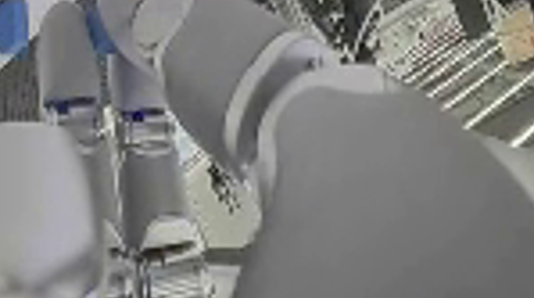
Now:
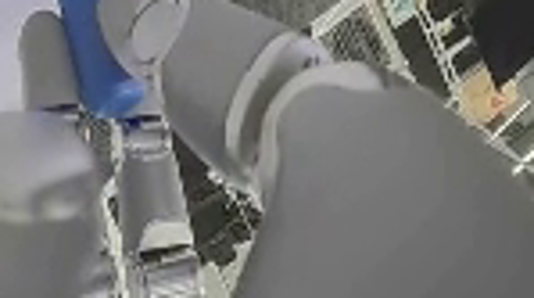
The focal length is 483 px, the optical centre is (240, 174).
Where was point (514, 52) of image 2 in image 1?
out of view
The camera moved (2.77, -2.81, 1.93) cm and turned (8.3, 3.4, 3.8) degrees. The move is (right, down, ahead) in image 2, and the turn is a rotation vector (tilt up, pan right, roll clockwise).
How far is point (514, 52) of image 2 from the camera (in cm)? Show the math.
Same point in image 1: out of view, so can't triangulate
Estimated depth ≈ 274.1 cm
